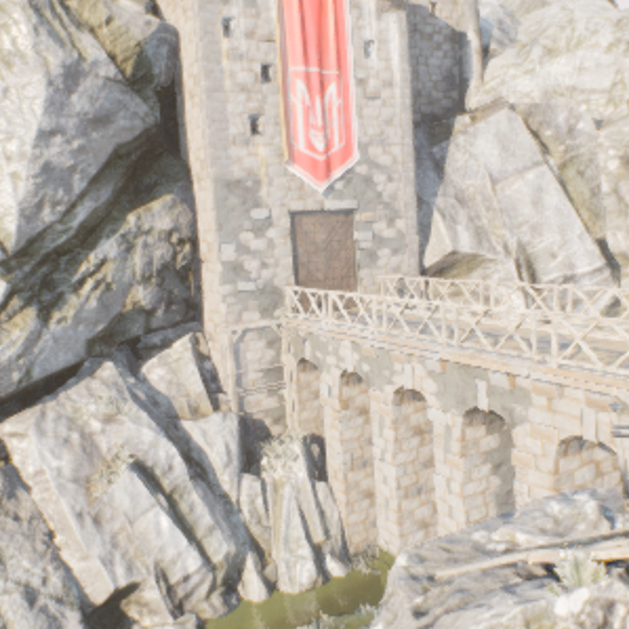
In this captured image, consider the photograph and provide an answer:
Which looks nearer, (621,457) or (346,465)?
(621,457)

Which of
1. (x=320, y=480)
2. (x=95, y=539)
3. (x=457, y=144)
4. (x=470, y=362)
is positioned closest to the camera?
(x=470, y=362)

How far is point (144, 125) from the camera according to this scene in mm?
23580

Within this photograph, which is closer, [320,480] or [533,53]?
[320,480]

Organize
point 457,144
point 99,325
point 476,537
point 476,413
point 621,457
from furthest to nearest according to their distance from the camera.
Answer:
1. point 457,144
2. point 99,325
3. point 476,413
4. point 476,537
5. point 621,457

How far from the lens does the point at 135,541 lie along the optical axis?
2042 cm

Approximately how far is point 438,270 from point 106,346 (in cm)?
1440

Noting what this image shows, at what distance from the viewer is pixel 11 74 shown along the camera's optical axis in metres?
20.7

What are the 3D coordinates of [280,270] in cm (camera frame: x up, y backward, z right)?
(171, -2539, -128)

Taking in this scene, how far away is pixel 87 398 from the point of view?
21.7 metres

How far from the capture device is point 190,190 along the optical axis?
25247 millimetres

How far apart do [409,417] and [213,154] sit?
11319 millimetres

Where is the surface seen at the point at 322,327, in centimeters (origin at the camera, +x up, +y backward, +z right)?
(-39, -2265, 27)

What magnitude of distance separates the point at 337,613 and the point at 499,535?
50.4ft

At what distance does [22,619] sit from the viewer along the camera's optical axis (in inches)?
721

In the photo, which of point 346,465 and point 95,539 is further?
point 346,465

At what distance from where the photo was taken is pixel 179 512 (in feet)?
70.6

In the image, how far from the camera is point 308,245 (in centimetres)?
2612

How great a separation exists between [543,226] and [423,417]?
523 inches

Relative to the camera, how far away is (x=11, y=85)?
20591 millimetres

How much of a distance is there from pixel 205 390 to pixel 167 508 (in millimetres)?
4679

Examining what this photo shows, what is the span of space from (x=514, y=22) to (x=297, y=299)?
21.8 metres

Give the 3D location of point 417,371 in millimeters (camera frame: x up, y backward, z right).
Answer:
(-1560, -18961, 2880)
